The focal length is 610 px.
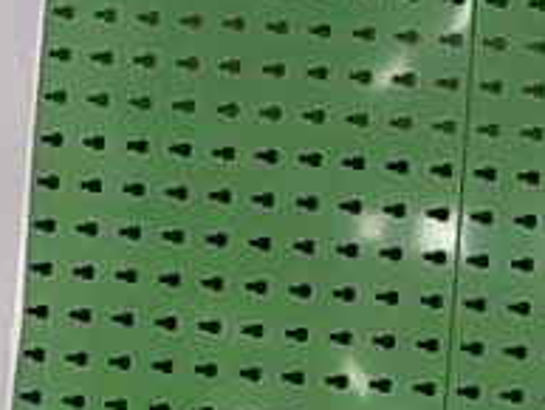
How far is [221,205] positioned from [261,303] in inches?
4.92

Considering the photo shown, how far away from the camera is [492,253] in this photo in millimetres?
746

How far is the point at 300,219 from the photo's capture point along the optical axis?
2.390 feet

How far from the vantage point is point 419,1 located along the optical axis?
29.37 inches

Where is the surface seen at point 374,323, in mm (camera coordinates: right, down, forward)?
(116, 138, 731)

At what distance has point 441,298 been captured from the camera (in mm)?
740

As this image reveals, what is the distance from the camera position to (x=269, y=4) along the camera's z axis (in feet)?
2.40

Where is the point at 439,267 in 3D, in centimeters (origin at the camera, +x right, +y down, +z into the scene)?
(19.3, 7.3, 74.1)

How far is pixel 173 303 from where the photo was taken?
28.07 inches

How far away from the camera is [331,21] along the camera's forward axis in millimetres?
738

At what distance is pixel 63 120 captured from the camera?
2.325ft

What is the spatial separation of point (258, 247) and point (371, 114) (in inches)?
8.14

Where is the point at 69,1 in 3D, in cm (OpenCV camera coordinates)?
(-24.7, -24.7, 71.3)

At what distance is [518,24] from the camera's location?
2.478 feet

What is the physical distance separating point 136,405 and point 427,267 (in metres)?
0.38

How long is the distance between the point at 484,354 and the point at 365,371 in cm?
13.9

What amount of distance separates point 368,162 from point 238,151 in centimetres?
15.4

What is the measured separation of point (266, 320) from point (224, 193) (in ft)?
0.52
